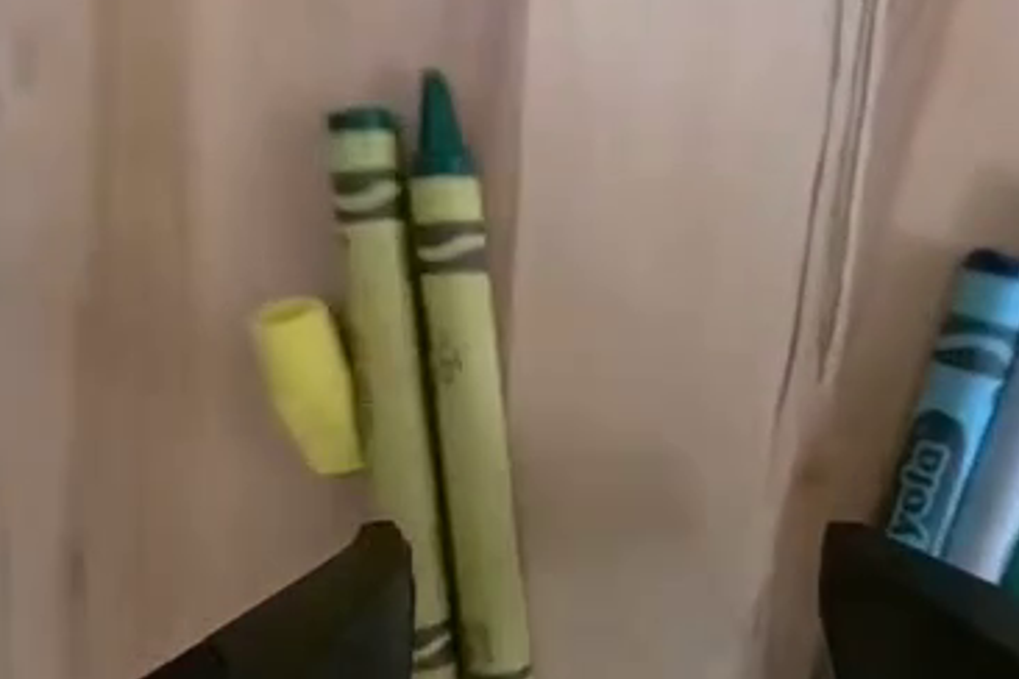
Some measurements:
> Which direction, right or left, in the image should the yellow stub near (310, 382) be carried to place it onto the blue crayon near (995, 290)?
right
> Numbering them 1 and 2 from the left in this photo, which gets number 1, the yellow stub or the blue crayon near (995, 290)?
the yellow stub
